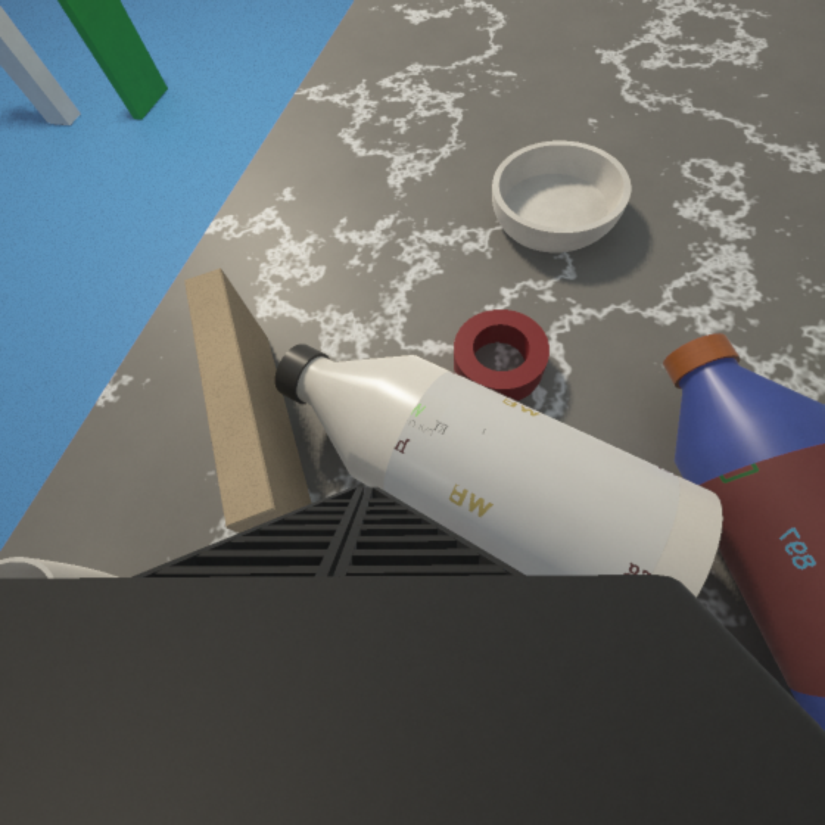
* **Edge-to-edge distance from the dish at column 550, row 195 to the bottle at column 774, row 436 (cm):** 10.3 cm
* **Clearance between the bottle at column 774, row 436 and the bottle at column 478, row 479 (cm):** 0.4 cm
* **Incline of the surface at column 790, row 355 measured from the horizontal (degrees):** 0 deg
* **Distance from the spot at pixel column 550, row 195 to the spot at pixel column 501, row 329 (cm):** 13.2 cm
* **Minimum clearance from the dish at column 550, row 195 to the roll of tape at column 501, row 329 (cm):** 6.3 cm
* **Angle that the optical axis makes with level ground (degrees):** 64 deg
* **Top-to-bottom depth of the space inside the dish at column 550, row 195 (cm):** 1.9 cm
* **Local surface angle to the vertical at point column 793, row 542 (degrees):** 46 deg
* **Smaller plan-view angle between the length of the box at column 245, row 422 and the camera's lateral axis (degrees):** 70 deg
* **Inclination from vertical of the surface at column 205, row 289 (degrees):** 90 deg
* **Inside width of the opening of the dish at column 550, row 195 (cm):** 8.2 cm
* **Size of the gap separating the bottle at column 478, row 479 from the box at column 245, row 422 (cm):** 0.5 cm
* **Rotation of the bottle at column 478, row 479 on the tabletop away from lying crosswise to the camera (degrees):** 31 deg
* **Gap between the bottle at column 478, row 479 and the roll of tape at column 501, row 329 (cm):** 1.5 cm
